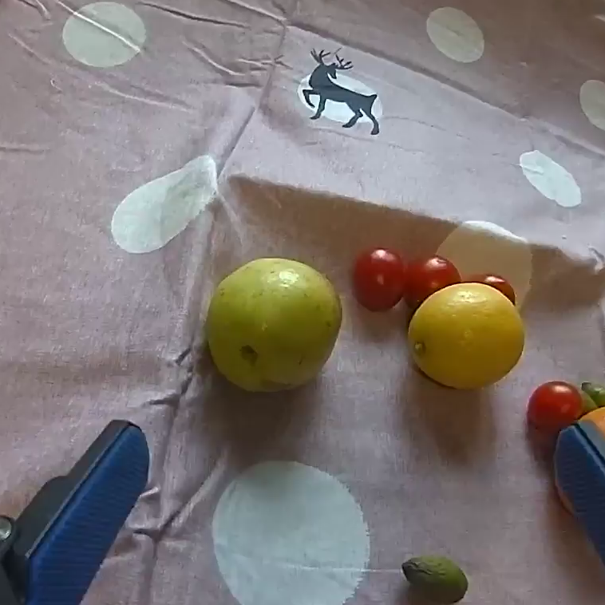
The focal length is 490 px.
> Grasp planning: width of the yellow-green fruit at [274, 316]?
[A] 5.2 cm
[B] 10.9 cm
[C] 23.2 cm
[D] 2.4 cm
A
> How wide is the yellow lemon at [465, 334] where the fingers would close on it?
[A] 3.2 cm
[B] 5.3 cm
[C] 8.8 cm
B
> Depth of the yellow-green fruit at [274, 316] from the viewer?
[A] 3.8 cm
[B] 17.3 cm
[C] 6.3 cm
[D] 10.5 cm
B
